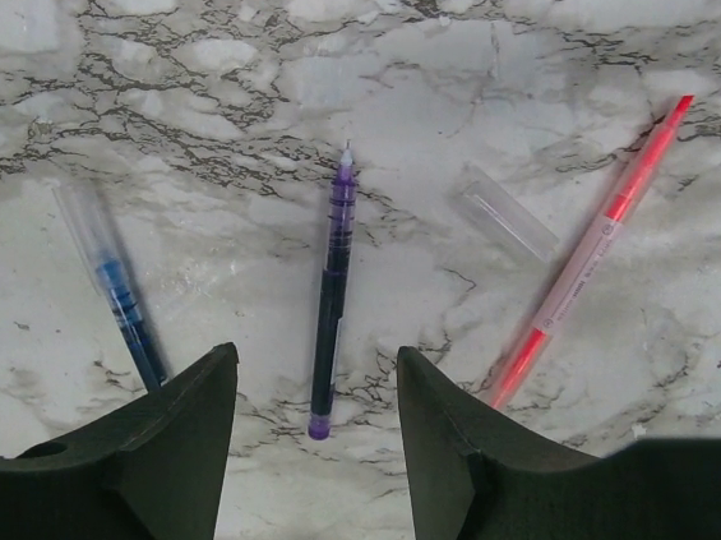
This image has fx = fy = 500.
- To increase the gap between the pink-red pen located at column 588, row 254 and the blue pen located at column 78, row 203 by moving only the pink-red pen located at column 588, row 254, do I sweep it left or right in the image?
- Right.
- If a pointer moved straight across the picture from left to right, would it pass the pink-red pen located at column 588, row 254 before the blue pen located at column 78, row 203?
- No.
